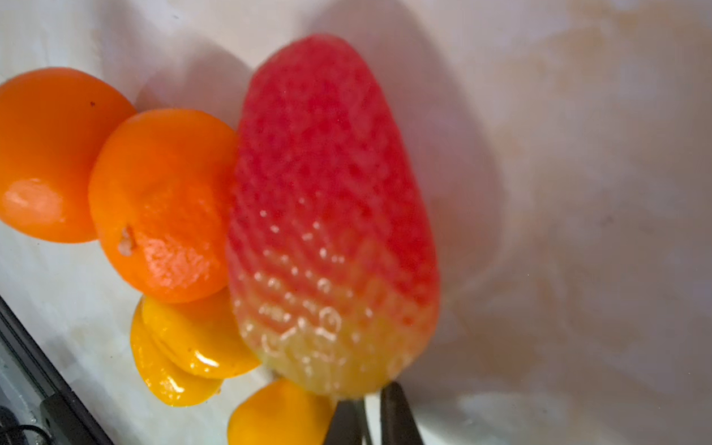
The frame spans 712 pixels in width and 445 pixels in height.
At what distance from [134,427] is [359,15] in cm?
23.8

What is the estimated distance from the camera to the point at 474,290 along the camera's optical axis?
0.078m

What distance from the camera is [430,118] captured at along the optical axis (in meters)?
0.070

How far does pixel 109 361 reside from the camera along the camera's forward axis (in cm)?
20.9

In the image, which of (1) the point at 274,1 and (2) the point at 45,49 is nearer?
(1) the point at 274,1

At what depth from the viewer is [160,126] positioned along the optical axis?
0.275 feet

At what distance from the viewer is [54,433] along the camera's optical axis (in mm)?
275

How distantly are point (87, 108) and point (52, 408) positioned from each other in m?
0.261

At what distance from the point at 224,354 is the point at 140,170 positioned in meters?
0.050

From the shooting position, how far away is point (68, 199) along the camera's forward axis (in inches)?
3.73

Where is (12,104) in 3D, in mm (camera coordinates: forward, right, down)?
(91, -81, -26)

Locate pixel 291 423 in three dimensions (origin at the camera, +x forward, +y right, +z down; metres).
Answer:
(0.102, -0.016, 0.047)

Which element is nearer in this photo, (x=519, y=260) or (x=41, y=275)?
(x=519, y=260)

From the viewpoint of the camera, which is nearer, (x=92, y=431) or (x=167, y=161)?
(x=167, y=161)

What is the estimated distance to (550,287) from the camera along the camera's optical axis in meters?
0.070

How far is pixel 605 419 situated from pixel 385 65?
0.246 ft

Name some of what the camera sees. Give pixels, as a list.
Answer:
- red-yellow pear (330, 218)

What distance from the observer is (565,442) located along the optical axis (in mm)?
79
